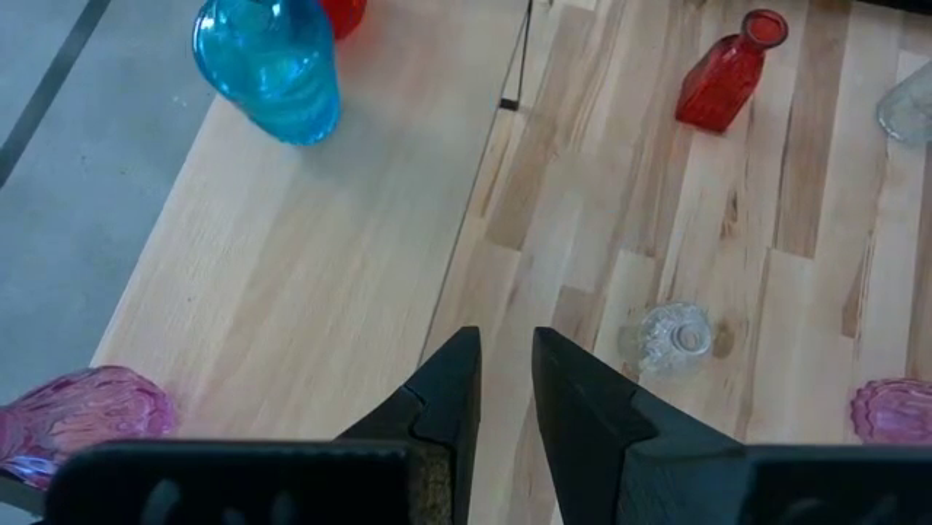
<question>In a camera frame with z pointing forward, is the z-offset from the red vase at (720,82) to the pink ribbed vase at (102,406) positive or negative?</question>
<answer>Negative</answer>
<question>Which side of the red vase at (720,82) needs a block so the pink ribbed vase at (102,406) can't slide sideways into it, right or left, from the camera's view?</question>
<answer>Left</answer>
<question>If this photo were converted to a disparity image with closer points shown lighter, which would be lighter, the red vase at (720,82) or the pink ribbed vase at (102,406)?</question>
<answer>The pink ribbed vase</answer>
